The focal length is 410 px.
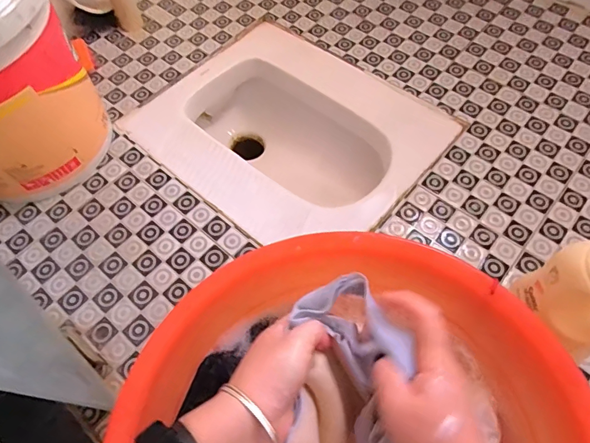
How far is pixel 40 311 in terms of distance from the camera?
23.62 inches

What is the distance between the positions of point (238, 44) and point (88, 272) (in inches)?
21.00

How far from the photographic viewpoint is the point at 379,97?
77.2 cm

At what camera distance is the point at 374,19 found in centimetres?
86.6

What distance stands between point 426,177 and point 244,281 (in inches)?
14.92

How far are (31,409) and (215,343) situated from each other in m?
0.24

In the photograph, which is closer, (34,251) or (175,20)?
(34,251)

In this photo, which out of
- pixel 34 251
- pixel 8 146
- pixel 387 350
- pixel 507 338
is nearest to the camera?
pixel 387 350

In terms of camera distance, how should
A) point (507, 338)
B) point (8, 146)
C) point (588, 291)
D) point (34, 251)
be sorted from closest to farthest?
point (588, 291)
point (507, 338)
point (8, 146)
point (34, 251)

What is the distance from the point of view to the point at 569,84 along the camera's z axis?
0.76 m

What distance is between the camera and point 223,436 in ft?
0.90

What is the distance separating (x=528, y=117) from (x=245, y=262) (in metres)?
0.59

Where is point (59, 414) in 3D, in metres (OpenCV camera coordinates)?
(-0.301, 0.247, 0.522)

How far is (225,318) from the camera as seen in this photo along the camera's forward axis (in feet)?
1.61

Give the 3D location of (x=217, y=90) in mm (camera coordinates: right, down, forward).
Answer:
(-159, -266, 833)

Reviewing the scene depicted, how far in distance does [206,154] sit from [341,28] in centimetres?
41.1

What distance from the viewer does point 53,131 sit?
1.985 feet

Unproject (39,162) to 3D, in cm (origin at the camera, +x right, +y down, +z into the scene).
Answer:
(-38.8, -9.0, 62.0)

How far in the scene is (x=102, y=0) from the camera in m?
0.82

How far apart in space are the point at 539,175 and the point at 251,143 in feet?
1.92

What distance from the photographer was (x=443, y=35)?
2.730 ft

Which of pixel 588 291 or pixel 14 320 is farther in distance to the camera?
pixel 14 320

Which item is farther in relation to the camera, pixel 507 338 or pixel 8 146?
pixel 8 146
